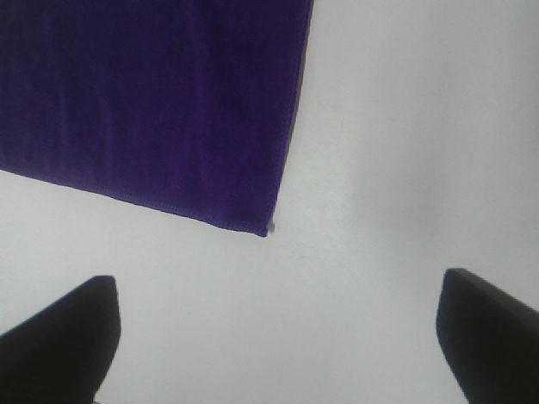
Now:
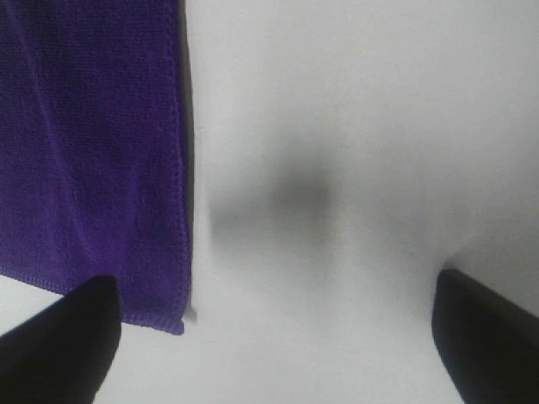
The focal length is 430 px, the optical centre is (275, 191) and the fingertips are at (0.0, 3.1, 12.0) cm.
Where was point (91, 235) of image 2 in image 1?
[210, 170]
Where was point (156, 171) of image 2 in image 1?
[270, 127]
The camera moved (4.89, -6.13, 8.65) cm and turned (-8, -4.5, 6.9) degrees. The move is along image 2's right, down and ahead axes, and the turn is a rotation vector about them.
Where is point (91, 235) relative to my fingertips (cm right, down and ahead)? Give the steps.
Same point in image 1: (210, 170)
Lens distortion: small
Without the rotation = (210, 170) rotated by (8, 4.5, -6.9) degrees = (238, 116)
Parallax in x = 238 - 91 = 147 px
Pixels from centre = 238 - 275 = -37 px
Depth = (focal length * move right - pixels from centre * move ahead) / parallax = (430 * 4.89 - (-37) * 8.65) / 147 = (2102.7 - (-320.05)) / 147 = 2422.75 / 147 = 16.5 cm
Right of the camera = (x - centre x) * depth / focal length = (91 - 275) * 16.5 / 430 = -7.1 cm
Down from the camera = (y - centre y) * depth / focal length = (235 - 191) * 16.5 / 430 = 1.7 cm
Offset = (right, down, depth) - fingertips = (-7.1, 1.7, 16.5) - (0.0, 3.1, 12.0) = (-7.1, -1.4, 4.5) cm
Is that point where the fingertips would close? no
